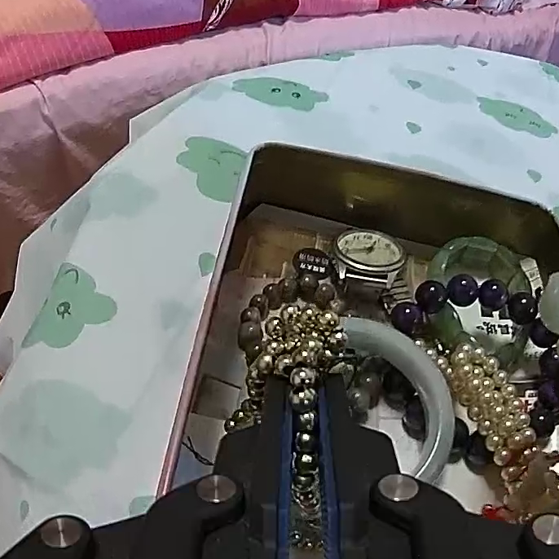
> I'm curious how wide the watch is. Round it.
3 cm
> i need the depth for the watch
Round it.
22 cm
